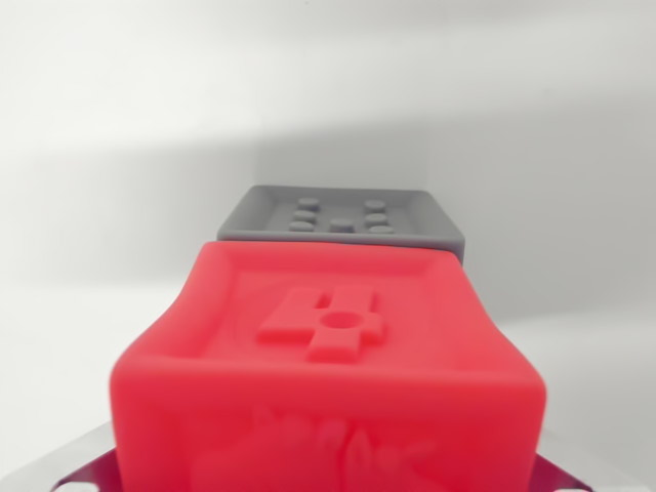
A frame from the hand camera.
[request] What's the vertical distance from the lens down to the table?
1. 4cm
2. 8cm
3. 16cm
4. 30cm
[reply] 3
